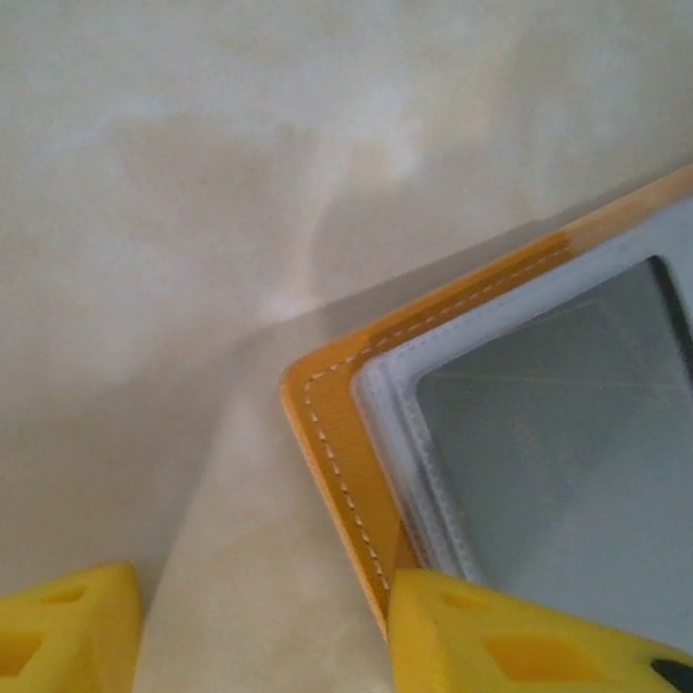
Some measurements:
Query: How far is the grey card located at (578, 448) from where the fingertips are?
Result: 58 mm.
